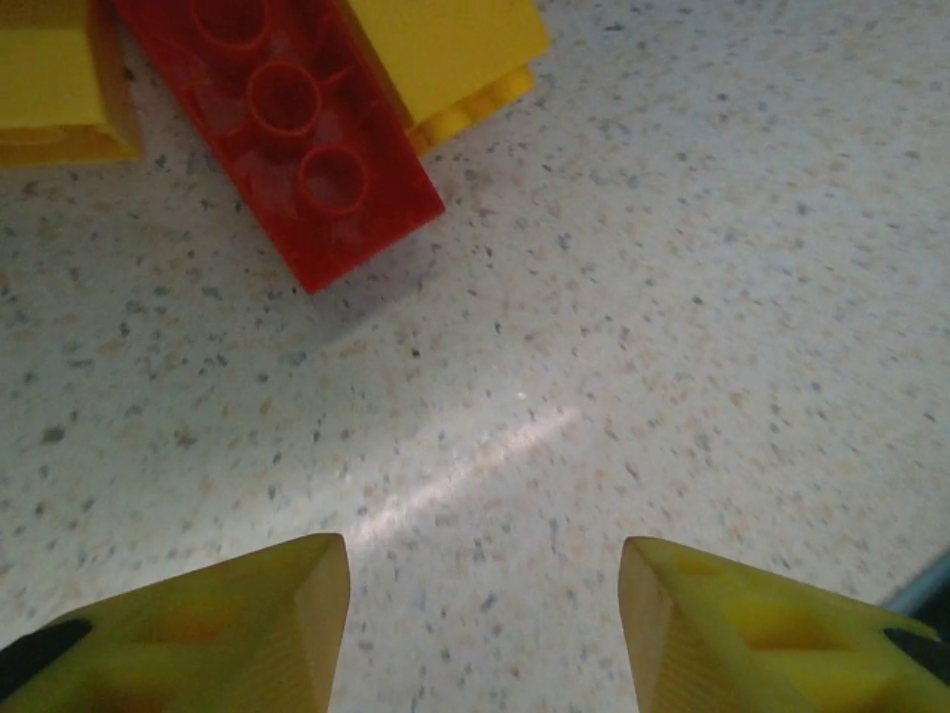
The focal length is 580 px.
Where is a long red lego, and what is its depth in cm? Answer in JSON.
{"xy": [272, 77], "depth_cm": 10.2}
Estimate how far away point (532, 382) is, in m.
0.151
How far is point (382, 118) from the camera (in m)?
0.107
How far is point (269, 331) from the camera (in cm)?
12.7
